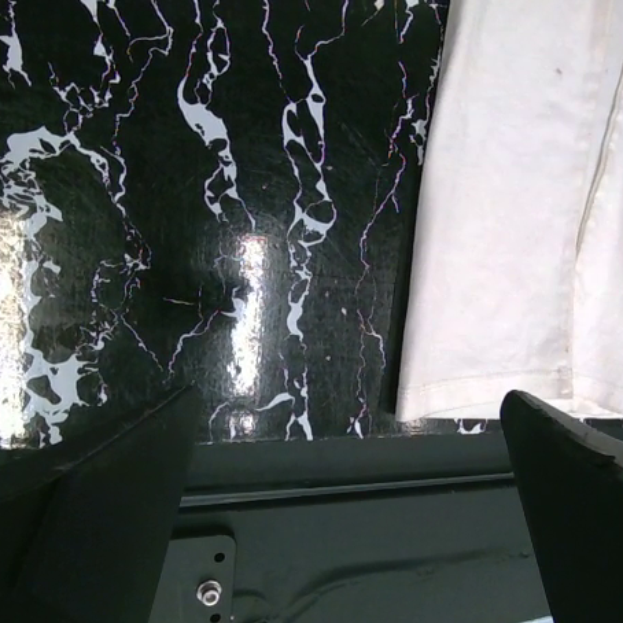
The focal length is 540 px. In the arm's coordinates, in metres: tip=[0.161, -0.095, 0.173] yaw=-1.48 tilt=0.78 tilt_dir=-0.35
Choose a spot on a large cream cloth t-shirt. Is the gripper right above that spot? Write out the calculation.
Large cream cloth t-shirt: at (577, 109)
Going straight down, the gripper lands at: (237, 319)
Gap right in the picture ≈ 0.227 m
Gap up in the picture ≈ 0.135 m
Picture right, in the arm's axes = (cos(yaw), sin(yaw)) = (cos(-1.48), sin(-1.48)) = (0.091, -0.996)
Picture up, in the arm's axes = (-sin(yaw), cos(yaw)) = (0.996, 0.091)
Move = gap right · picture right + gap up · picture up = 0.227 · (0.091, -0.996) + 0.135 · (0.996, 0.091) = (0.155, -0.214) m
New position = tip + move = (0.161, -0.095) + (0.155, -0.214) = (0.316, -0.309) m
Length of the move = √(0.155² + (-0.214)²) = 0.264 m
Lined up (within 0.02 m)? 0.264 ≥ 0.02, so no
